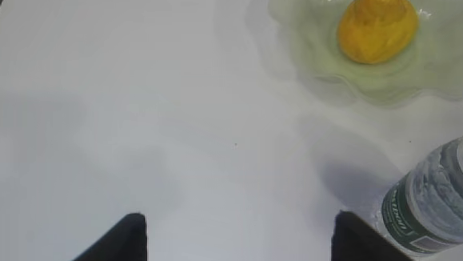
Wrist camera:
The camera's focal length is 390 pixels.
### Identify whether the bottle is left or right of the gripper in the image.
right

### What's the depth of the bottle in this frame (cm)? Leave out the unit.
24.1

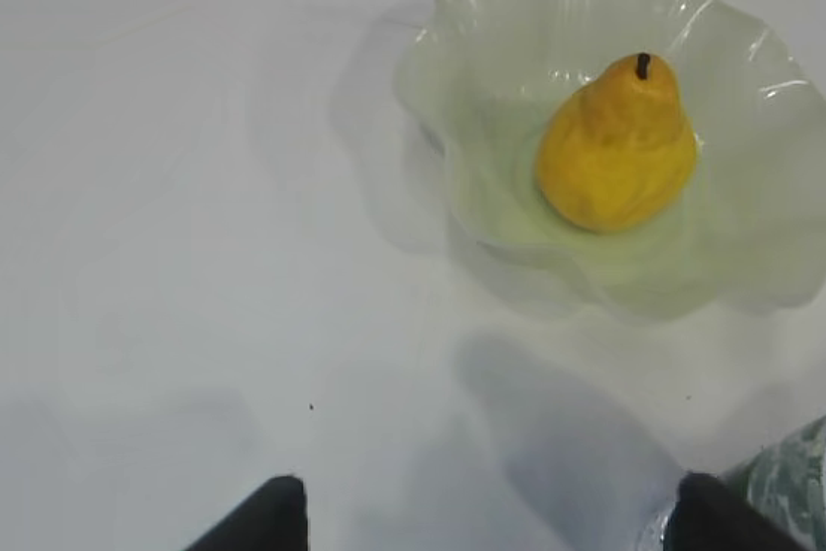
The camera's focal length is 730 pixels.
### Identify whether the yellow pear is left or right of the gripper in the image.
right

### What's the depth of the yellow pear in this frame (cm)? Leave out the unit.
31.4

